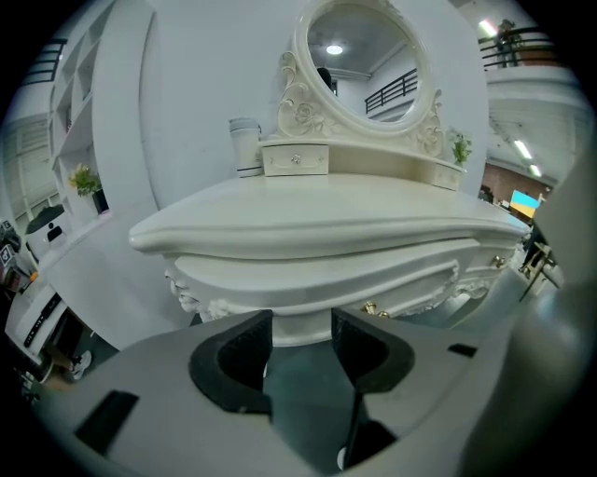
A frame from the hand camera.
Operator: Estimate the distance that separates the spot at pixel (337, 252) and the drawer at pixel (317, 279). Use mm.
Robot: 25 millimetres
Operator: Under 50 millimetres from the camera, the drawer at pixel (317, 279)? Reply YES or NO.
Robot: NO
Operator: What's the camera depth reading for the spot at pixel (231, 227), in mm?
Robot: 98 millimetres
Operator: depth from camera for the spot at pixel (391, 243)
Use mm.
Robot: 109 millimetres
